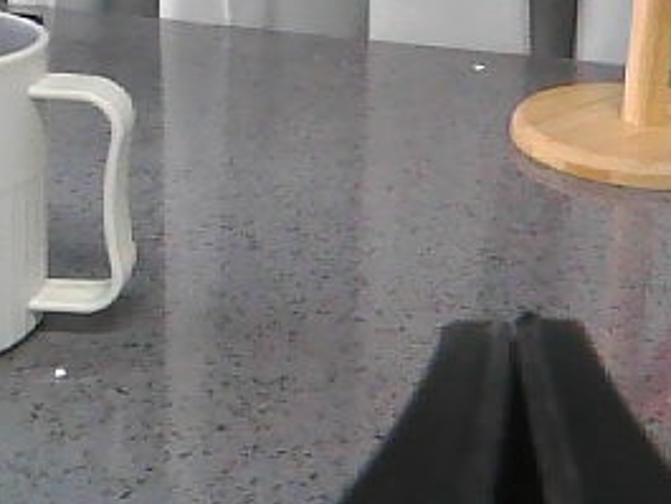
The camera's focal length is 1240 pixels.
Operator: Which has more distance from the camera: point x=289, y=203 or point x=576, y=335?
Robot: point x=289, y=203
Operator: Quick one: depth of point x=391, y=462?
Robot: ~89 mm
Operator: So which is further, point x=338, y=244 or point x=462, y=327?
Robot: point x=338, y=244
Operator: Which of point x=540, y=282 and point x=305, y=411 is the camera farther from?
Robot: point x=540, y=282
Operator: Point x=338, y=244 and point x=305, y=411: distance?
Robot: ~121 mm
